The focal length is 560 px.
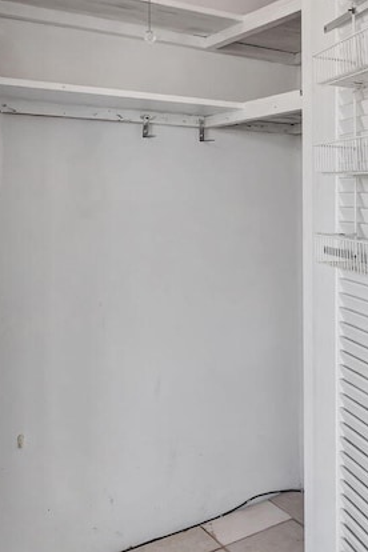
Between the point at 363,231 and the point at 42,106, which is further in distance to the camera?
the point at 42,106

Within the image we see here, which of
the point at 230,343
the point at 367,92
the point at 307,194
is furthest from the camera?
the point at 230,343

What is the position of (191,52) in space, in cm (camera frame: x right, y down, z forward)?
(3, -93, 224)

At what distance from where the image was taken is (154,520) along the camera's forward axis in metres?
2.41

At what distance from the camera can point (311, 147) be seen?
1.63 metres

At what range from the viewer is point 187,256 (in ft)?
7.64

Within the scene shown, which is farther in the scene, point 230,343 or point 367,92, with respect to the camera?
point 230,343

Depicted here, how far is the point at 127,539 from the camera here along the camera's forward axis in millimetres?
2363

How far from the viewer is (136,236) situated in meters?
2.22

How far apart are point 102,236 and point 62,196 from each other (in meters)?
0.21

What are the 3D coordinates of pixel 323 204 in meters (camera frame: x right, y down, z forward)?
(0.41, -0.21, 1.58)

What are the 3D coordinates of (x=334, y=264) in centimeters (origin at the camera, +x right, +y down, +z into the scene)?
(38, -3, 138)

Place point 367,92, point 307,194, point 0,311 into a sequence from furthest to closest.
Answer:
point 0,311
point 307,194
point 367,92

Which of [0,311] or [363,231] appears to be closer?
[363,231]

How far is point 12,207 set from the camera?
2011 millimetres

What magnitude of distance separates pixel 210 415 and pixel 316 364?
88cm

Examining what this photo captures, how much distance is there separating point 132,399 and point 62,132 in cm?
104

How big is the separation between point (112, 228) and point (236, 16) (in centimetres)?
92

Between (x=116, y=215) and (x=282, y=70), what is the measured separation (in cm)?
103

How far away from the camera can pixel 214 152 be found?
2.31 m

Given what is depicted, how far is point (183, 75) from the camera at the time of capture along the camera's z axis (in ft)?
7.37

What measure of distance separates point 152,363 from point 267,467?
0.77m

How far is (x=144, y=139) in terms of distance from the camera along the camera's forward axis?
7.14 ft
